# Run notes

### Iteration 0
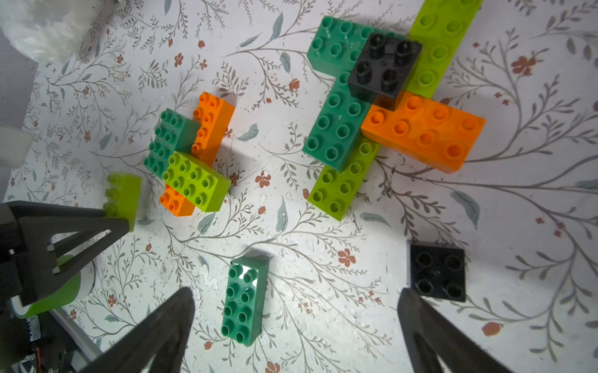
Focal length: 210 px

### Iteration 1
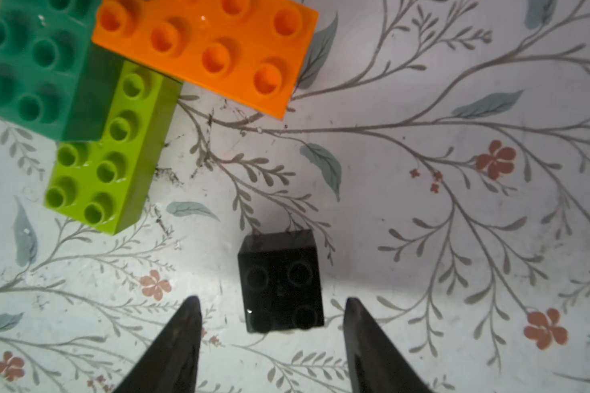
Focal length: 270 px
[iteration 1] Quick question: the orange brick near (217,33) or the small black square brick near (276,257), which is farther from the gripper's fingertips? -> orange brick
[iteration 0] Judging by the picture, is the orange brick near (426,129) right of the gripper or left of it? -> right
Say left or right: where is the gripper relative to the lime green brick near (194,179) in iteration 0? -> right
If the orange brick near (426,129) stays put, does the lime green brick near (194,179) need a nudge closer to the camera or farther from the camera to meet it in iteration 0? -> closer
